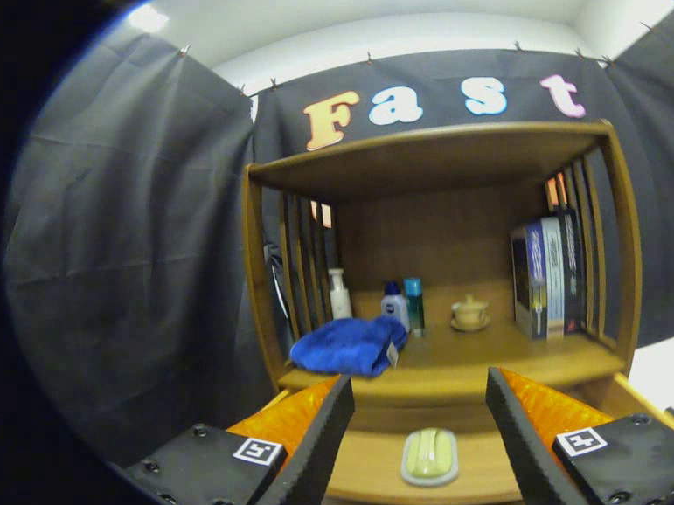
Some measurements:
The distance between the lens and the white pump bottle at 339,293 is 0.666 meters.
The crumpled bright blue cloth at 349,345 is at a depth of 0.460 meters.
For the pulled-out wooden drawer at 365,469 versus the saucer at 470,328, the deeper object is the saucer.
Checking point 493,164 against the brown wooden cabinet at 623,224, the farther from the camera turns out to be point 493,164.
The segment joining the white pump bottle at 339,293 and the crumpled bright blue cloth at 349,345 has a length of 0.218 meters.
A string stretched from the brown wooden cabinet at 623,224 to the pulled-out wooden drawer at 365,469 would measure 0.543 meters.
